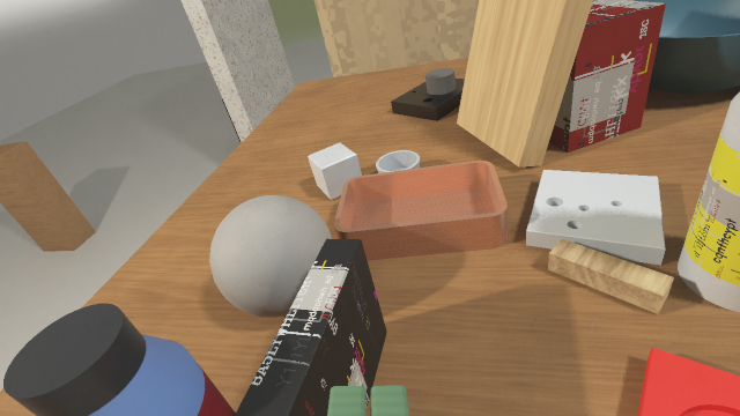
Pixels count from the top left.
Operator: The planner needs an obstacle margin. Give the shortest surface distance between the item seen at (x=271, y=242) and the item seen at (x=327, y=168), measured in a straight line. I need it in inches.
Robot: 2.6
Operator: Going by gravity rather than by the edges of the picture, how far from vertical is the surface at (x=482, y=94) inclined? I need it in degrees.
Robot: 16
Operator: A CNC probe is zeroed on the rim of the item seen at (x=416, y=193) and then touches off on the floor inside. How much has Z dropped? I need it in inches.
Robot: 0.8
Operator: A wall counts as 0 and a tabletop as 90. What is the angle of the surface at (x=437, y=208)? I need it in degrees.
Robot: 90
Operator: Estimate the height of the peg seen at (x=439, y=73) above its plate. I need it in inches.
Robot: 0.7
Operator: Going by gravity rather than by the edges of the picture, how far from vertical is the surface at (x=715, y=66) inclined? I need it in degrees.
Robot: 28
